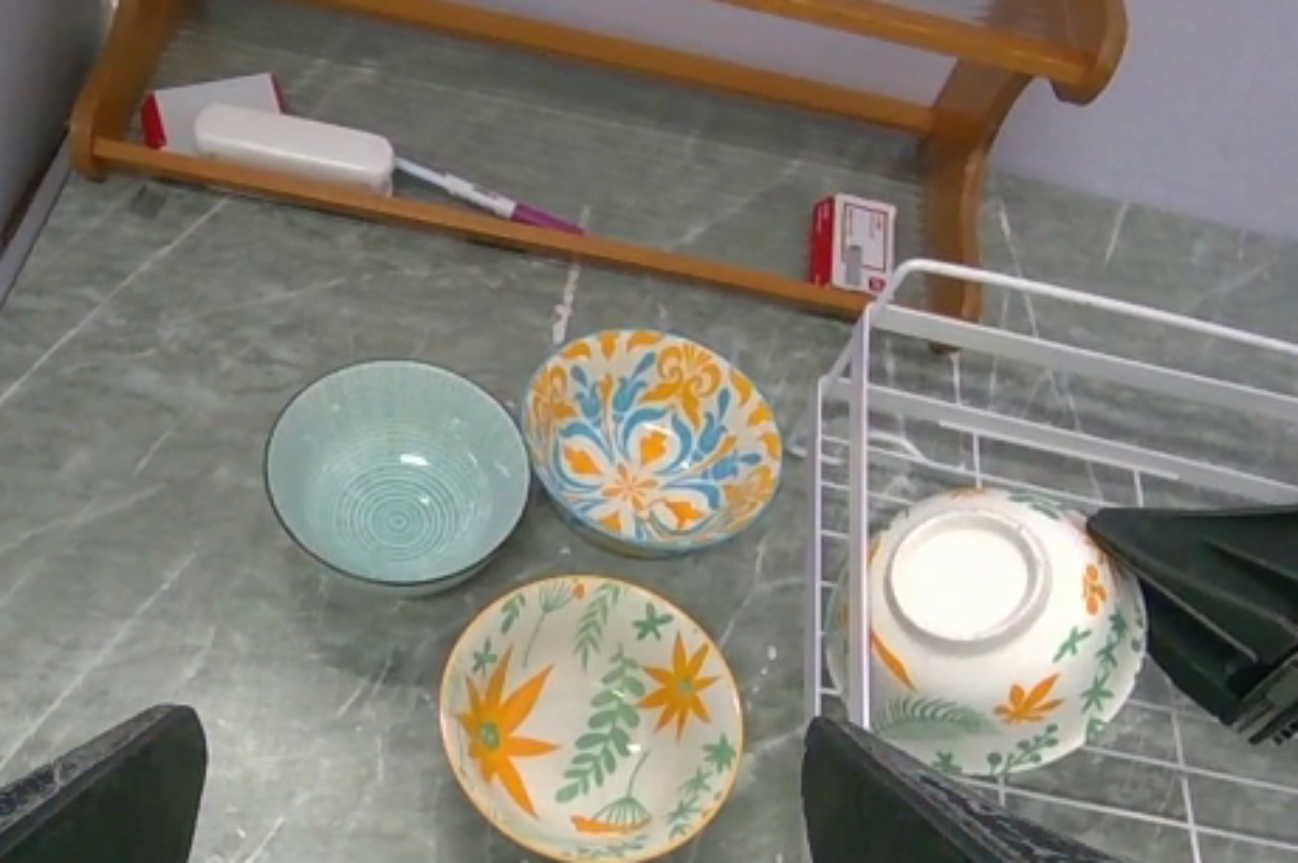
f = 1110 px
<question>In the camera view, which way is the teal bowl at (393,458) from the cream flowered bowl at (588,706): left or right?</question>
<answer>Left.</answer>
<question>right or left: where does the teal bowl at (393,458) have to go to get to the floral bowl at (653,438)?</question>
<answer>Right.</answer>
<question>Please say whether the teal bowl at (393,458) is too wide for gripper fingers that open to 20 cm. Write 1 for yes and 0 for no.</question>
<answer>0</answer>
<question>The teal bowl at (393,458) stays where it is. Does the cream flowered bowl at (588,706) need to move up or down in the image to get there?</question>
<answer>Up.</answer>
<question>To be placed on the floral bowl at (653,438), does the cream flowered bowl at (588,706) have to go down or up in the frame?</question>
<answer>Up.</answer>
